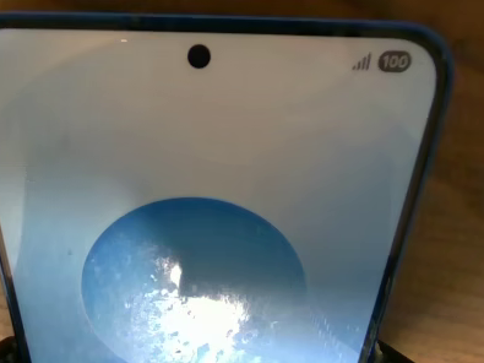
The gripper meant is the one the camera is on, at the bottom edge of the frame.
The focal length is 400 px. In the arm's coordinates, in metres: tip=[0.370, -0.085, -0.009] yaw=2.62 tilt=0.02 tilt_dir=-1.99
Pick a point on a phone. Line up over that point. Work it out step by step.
Phone: pixel (199, 247)
Going straight down, the gripper lands at: (191, 362)
Offset right in the picture ≈ 0.002 m
Offset up in the picture ≈ 0.035 m
Picture right, in the arm's axes = (cos(yaw), sin(yaw)) = (cos(2.62), sin(2.62)) = (-0.867, 0.498)
Picture up, in the arm's axes = (-sin(yaw), cos(yaw)) = (-0.498, -0.867)
Move = offset right * picture right + offset up * picture up = 0.002 * (-0.867, 0.498) + 0.035 * (-0.498, -0.867) = (-0.019, -0.029) m
New position = tip + move = (0.370, -0.085) + (-0.019, -0.029) = (0.351, -0.114) m
Distance to move = sqrt((-0.019)^2 + (-0.029)^2) = 0.035 m
Already lined up (within 0.02 m)? 0.035 >= 0.02, so no
